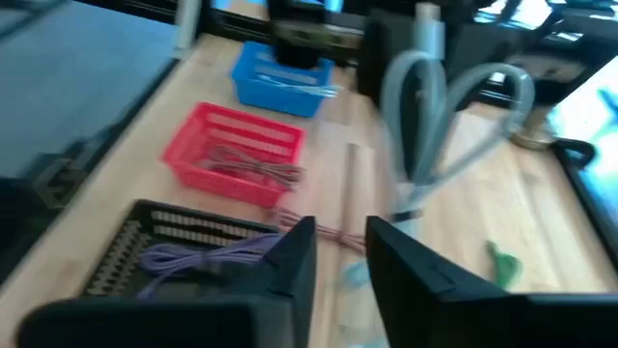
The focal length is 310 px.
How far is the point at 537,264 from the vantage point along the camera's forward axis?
43.4cm

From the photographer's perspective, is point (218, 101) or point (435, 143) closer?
point (435, 143)

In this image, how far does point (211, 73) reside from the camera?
55.8cm

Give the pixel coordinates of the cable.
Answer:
(425,145)

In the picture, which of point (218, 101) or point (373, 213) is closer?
point (373, 213)

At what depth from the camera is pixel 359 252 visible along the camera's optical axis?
392 mm

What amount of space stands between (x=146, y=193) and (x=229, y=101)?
20.9 cm

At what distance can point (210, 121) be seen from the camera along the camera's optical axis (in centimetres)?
44.0

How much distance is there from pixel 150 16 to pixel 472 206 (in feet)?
2.319

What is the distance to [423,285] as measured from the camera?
6.2 centimetres

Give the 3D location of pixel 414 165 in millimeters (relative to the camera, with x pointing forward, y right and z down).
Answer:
(141, 45, -4)

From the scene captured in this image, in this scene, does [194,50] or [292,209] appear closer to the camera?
[292,209]

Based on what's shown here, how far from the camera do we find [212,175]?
1.179 ft

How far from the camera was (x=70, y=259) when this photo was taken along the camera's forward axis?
32.1cm

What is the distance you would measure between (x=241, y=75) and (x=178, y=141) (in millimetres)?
187

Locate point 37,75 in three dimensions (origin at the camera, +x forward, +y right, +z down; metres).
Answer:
(1.557, -1.400, -0.496)

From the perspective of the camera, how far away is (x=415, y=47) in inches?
5.99

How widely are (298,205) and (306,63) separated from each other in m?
0.242
